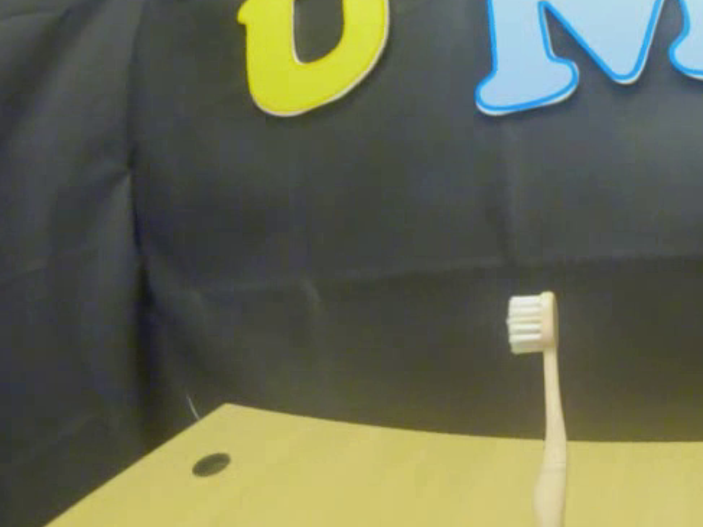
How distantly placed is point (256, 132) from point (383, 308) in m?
0.362

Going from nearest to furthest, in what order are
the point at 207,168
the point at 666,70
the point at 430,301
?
the point at 666,70 → the point at 430,301 → the point at 207,168

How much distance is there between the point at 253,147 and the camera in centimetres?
68.0

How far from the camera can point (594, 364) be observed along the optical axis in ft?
1.301

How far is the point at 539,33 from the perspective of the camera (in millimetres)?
392

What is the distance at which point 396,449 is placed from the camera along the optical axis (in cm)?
45.4

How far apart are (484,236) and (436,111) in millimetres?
167

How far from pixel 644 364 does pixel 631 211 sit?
169 mm

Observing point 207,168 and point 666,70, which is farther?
point 207,168

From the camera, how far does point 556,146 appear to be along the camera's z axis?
1.297ft

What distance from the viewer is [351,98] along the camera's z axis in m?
0.560

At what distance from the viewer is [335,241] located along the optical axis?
1.975 feet

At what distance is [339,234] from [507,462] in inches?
14.38

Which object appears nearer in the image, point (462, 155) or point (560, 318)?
point (560, 318)

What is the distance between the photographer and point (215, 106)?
0.730 meters

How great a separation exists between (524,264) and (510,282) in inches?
1.06

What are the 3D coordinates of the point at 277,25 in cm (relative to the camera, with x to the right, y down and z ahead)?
(-16.0, -41.2, 63.5)

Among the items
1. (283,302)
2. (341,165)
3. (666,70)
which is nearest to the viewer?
(666,70)

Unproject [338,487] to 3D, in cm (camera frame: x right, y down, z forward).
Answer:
(-3.0, 24.1, 41.2)

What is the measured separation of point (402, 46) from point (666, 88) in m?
0.308

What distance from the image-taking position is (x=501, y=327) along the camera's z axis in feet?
1.519

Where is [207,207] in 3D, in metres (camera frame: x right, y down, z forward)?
(-0.255, -0.111, 0.766)

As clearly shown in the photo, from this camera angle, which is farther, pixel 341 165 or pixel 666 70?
pixel 341 165
